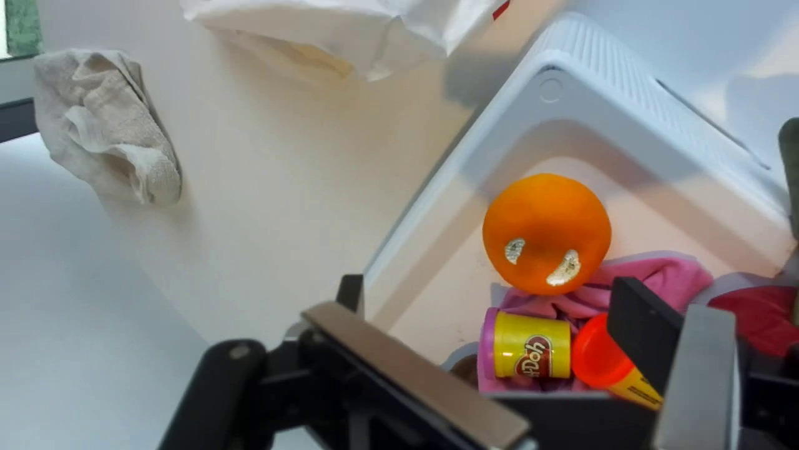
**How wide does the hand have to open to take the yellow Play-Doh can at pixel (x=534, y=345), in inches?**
2 inches

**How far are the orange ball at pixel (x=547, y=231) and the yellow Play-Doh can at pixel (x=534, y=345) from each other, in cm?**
8 centimeters

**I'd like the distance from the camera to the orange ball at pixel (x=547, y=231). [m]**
0.26 meters

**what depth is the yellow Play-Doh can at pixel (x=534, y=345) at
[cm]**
30 centimeters

